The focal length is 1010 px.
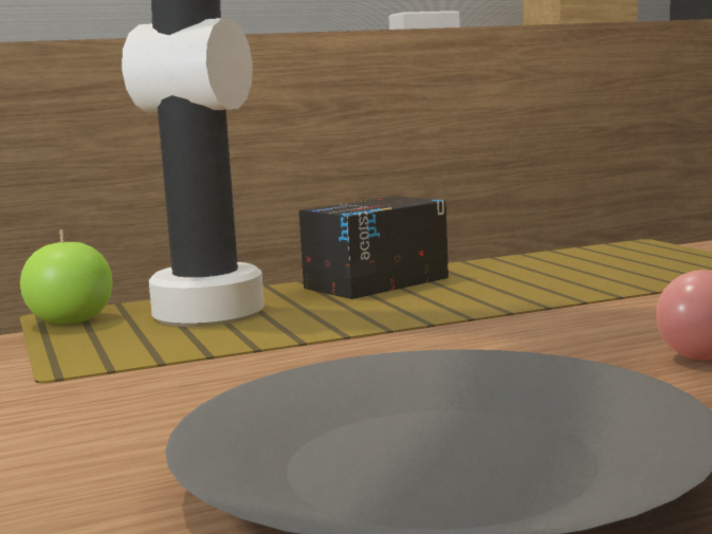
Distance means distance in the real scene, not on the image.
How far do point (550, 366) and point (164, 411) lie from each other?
21.9 centimetres

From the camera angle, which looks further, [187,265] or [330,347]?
[187,265]

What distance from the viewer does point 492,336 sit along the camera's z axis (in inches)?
27.55

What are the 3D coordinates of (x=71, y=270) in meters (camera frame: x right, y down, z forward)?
(-0.215, 0.002, 0.765)

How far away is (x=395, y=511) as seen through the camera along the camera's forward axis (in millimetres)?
418

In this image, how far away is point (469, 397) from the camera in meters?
0.55

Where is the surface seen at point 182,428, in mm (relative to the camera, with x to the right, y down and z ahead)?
(-82, 76, 476)

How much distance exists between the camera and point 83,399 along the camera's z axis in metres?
0.61

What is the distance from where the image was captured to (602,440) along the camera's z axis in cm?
47.8

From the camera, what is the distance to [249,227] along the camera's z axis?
47.78 inches

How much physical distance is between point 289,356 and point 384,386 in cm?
13.1

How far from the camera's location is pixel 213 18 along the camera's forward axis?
75.2 cm

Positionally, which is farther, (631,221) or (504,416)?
(631,221)

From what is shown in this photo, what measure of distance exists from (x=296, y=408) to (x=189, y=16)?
0.34 meters

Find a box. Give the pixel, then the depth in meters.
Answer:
(373,245), 0.839 meters

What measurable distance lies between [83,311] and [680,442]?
487 mm

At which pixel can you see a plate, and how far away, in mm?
[445,446], 487 mm

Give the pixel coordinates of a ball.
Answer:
(703, 315)

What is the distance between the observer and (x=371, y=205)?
0.87 m

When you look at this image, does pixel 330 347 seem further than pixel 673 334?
Yes
